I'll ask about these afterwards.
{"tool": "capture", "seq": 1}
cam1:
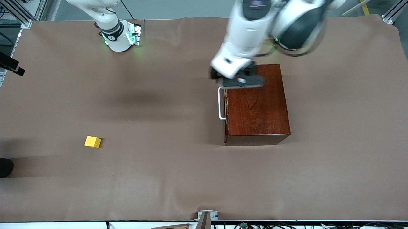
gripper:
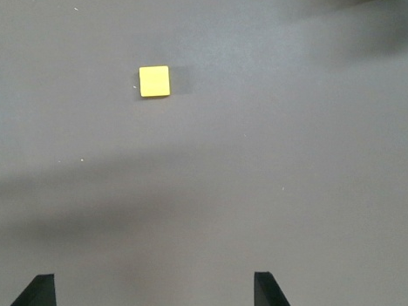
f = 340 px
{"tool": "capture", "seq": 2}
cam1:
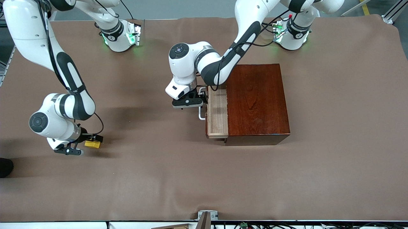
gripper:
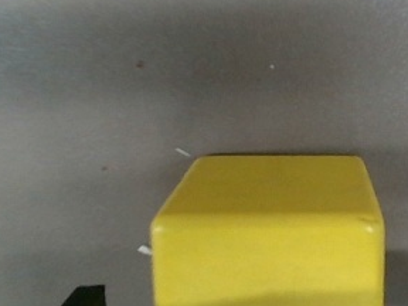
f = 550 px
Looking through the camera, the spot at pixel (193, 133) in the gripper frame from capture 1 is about 0.633 meters away.
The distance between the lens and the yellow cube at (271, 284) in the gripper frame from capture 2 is 0.123 meters.
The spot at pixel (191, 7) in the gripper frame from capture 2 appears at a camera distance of 0.153 meters.
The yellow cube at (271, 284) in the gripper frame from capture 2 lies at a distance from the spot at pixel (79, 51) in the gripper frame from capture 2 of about 0.086 meters.
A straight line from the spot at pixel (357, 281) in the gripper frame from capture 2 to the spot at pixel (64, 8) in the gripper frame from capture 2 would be 0.108 meters long.
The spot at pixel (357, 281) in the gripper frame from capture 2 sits 0.119 meters from the camera.
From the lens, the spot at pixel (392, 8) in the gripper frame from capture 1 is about 0.611 meters away.
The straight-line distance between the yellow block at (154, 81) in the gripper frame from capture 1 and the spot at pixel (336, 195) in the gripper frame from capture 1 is 0.404 meters.
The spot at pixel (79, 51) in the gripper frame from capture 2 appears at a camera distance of 0.163 meters.
